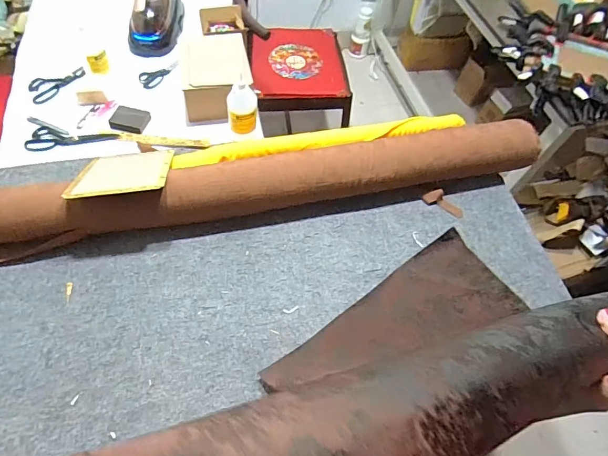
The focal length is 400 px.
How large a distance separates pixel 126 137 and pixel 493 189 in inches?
37.66

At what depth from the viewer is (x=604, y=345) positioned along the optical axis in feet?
1.674

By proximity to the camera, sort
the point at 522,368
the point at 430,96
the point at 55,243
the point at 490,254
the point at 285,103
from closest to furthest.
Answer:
1. the point at 522,368
2. the point at 55,243
3. the point at 490,254
4. the point at 285,103
5. the point at 430,96

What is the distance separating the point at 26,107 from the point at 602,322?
4.313 ft

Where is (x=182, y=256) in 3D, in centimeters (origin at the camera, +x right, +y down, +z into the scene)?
(-27.6, 6.3, 88.8)

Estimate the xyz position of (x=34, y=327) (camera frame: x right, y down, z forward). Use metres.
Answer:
(-0.549, 0.203, 0.774)

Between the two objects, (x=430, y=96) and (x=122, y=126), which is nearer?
(x=122, y=126)

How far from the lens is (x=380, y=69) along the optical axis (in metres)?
2.259

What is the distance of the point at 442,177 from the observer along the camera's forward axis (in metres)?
0.996

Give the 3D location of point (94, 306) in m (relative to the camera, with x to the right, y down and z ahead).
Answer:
(-0.443, 0.165, 0.813)

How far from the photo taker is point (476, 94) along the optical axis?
212.4 centimetres

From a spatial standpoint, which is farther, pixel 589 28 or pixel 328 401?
pixel 589 28

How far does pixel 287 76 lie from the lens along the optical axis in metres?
1.618

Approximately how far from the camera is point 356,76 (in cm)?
231.4

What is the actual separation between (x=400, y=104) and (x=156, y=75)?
1.514 meters

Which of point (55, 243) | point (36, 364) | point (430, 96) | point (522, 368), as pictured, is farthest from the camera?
point (430, 96)

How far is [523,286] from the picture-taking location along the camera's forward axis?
935 mm

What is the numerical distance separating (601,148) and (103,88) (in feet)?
5.382

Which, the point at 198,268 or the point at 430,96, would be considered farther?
the point at 430,96

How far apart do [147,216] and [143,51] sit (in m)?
0.617

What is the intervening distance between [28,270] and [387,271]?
0.794 meters

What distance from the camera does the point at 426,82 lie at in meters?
2.261

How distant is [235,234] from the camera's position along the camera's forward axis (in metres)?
0.938
